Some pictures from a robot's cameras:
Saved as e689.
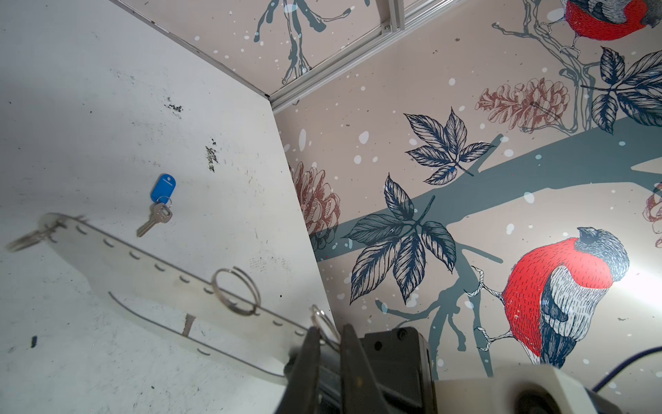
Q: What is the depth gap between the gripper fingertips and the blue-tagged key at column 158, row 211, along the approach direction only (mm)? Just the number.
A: 215
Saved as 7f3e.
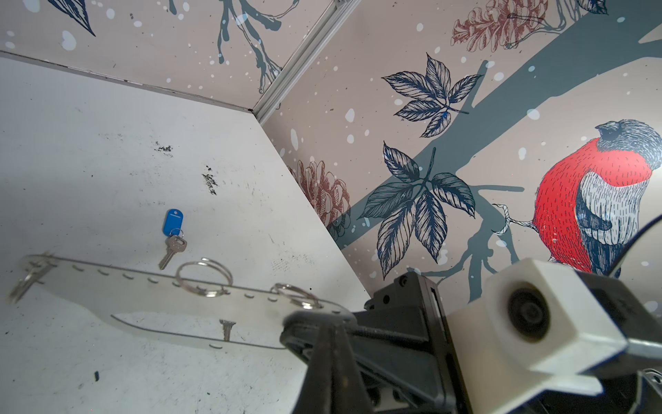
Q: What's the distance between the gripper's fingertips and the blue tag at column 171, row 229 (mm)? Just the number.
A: 350
